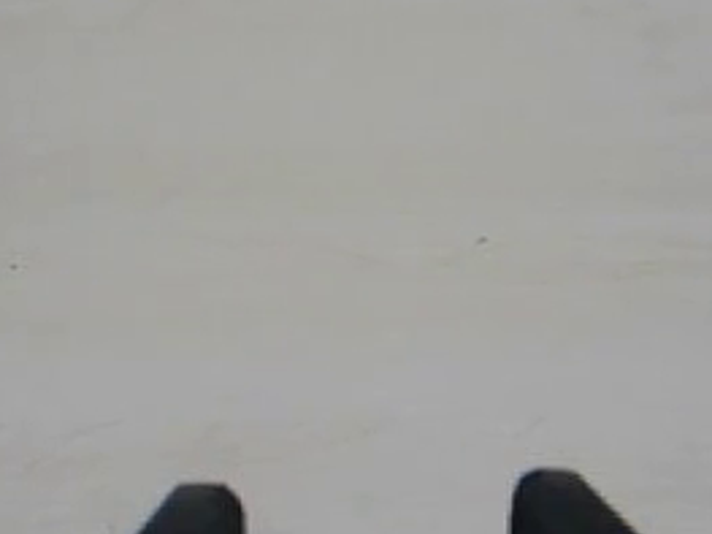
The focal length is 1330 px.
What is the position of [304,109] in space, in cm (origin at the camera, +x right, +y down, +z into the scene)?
(-1.9, -5.9, 49.8)

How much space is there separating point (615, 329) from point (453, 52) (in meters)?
0.143

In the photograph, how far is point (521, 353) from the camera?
419 mm

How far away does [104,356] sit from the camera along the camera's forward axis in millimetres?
430

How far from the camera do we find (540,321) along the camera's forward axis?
0.427m

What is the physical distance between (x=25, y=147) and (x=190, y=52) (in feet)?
0.248

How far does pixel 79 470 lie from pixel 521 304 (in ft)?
0.487

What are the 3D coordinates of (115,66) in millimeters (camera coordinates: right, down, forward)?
(-95, -79, 522)

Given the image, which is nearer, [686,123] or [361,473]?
[361,473]

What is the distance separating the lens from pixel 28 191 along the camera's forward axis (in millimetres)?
480

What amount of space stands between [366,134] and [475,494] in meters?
0.155

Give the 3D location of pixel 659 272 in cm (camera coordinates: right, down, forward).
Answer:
(9.9, 0.2, 43.7)

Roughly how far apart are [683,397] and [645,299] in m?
0.038

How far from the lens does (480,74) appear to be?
50.4cm

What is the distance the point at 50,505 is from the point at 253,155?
0.500 feet

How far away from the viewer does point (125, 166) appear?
19.09 inches

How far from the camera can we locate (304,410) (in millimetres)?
411

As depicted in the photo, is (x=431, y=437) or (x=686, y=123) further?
(x=686, y=123)

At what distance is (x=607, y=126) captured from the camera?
0.482 meters

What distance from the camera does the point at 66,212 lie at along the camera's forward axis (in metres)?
0.472
